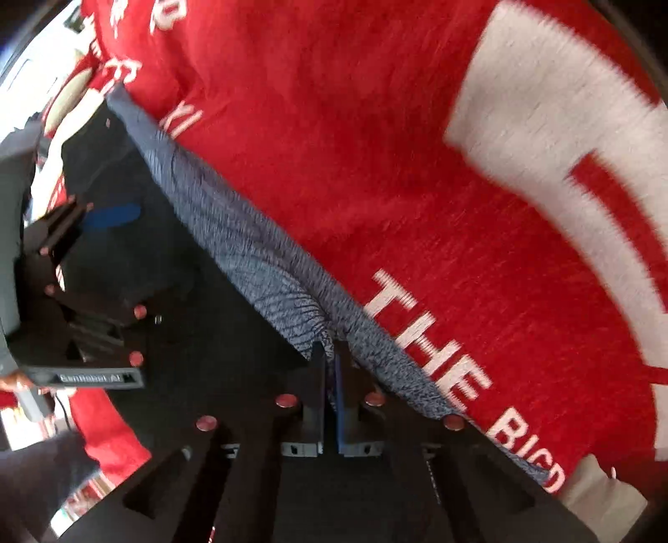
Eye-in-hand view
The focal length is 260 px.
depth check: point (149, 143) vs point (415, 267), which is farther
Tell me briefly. The more distant is point (149, 143).
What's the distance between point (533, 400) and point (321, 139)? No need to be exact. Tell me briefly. Straight line: 9 inches.
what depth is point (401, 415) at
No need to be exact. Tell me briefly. The depth is 3 inches.
